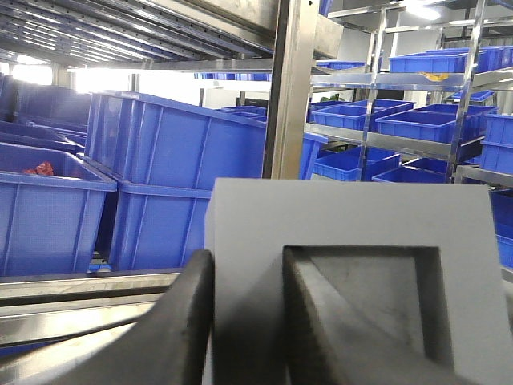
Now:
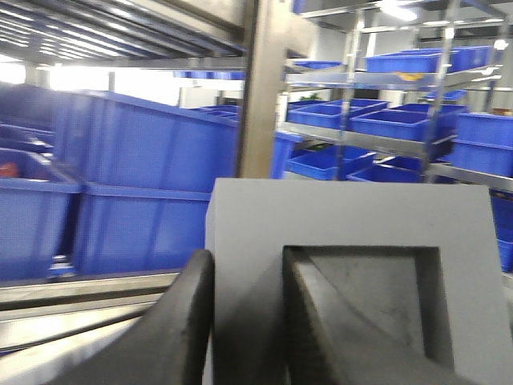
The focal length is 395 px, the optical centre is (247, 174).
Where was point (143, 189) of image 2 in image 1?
[175, 188]
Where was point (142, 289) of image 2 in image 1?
hidden
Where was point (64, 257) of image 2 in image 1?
[100, 254]
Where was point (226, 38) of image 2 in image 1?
[254, 40]
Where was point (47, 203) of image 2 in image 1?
[85, 200]
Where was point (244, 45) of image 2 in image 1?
[270, 47]
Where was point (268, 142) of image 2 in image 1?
[297, 143]
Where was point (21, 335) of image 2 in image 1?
[66, 326]
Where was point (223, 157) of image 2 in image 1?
[251, 157]
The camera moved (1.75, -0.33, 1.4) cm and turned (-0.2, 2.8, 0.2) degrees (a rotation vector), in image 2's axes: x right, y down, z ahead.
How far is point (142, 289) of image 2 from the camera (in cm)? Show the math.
Same point in image 1: hidden, so can't triangulate
Depth by eye ≈ 71.3 cm
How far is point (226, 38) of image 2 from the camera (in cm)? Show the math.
Same point in image 1: (254, 40)
Lens distortion: small
With the camera's turn undone = (254, 40) rotated by (0.2, -2.8, -0.2) degrees = (234, 38)
Parallax in x = 234 − 226 = 8 px, too small to triangulate
Depth by eye ≈ 88.4 cm
